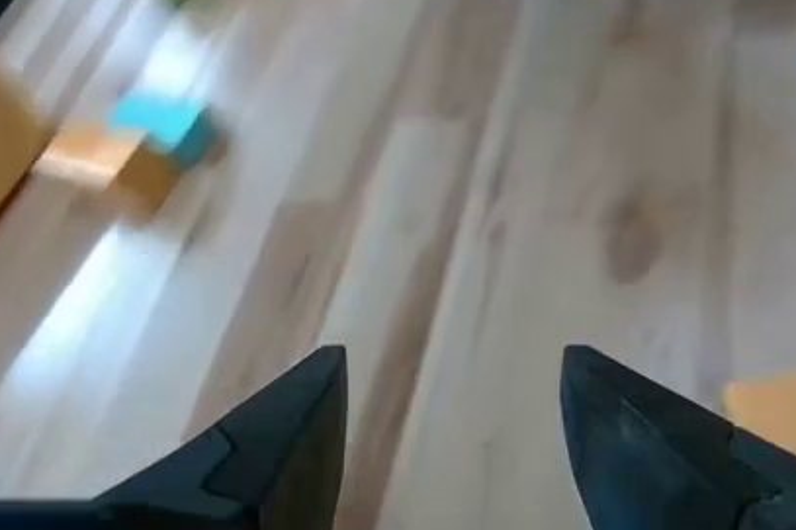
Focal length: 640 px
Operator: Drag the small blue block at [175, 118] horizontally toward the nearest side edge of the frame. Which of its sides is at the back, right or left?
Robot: Right
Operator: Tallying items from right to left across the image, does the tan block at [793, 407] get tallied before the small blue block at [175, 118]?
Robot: Yes
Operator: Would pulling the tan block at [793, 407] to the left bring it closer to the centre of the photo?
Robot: Yes
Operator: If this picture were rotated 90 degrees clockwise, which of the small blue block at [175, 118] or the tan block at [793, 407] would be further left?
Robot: The tan block
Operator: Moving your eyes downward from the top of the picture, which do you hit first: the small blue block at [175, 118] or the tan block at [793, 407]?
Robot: The small blue block
